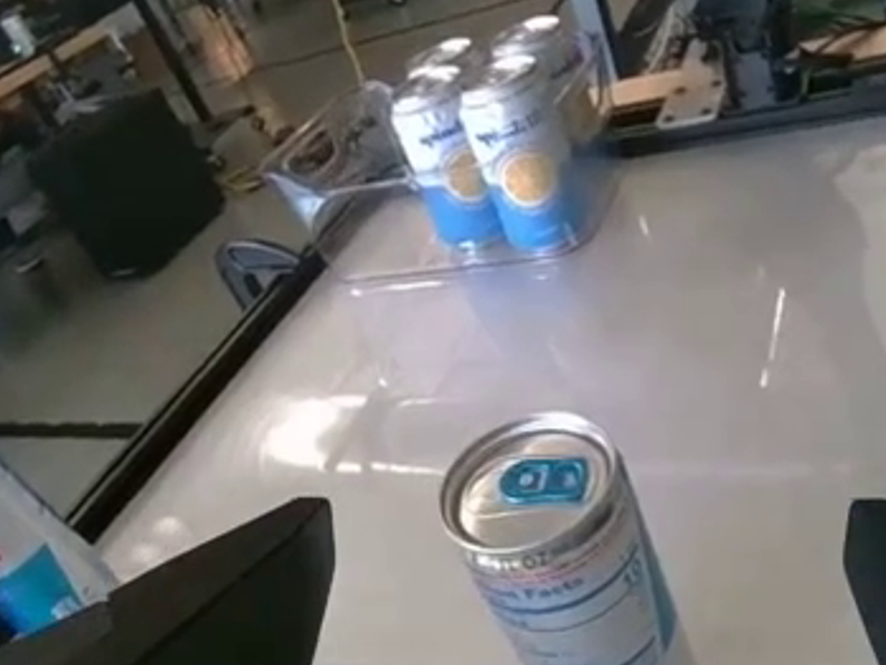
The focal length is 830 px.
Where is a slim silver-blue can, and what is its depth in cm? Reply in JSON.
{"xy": [572, 597], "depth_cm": 21.9}
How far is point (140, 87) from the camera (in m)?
3.598
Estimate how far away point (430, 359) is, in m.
0.548
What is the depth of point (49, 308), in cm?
366.7
